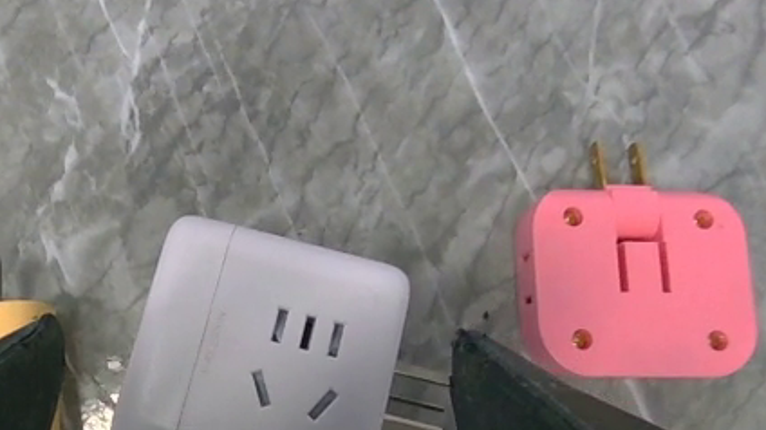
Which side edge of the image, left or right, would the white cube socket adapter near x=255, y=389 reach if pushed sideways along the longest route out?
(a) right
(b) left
(a)
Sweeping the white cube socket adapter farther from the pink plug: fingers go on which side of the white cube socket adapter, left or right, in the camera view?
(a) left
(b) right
(b)
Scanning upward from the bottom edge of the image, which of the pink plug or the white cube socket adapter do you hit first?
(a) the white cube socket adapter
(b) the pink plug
(a)
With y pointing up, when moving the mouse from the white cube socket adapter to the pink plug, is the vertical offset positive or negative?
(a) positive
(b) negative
(a)
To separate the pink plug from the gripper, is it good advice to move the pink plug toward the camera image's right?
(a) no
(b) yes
(b)
